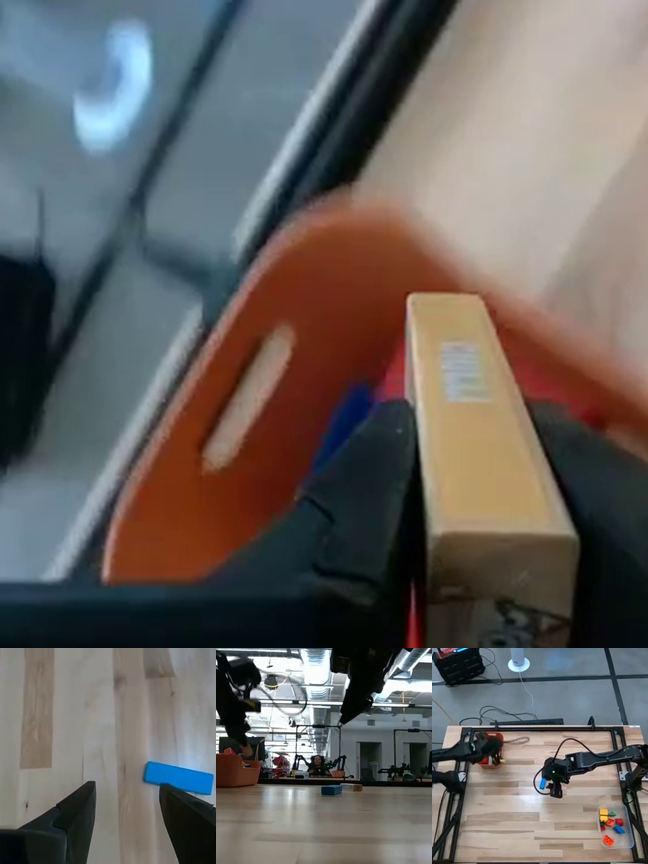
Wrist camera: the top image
Prompt: Using depth, how far is the orange bin at (253, 356) from the long tan block at (461, 384)?
Response: ~13.1 centimeters

Prompt: Please identify which of the orange bin at (253, 356) and the long tan block at (461, 384) is nearest the camera.
Response: The long tan block

Prompt: Camera distance of point (121, 417)?
Response: ~168.3 centimeters

Prompt: Is point (564, 86) less than 10 centimeters away from where the picture was taken? Return a boolean.
Response: False

Prompt: Tell me which of point (60, 247) and point (530, 552) sits nearer to the lens.
Response: Point (530, 552)

Prompt: How distant is point (60, 247) from point (121, 417)?
Response: ~52.4 centimeters

